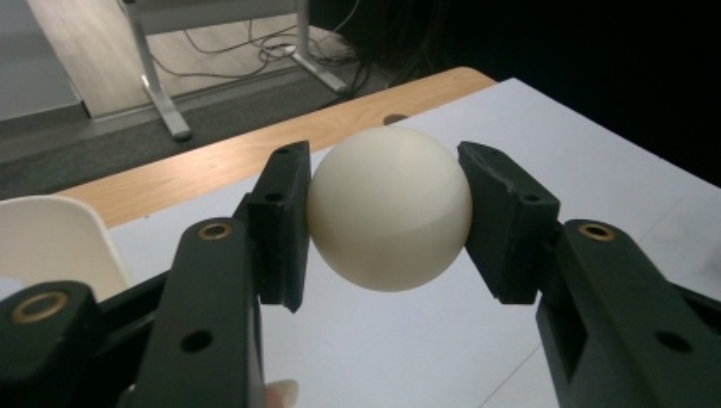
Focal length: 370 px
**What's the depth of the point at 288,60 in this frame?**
Roughly 2.07 m.

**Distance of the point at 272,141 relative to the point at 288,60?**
Roughly 1.77 m.

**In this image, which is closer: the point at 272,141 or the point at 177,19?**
The point at 272,141.

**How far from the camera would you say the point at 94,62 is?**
Roughly 1.83 m.

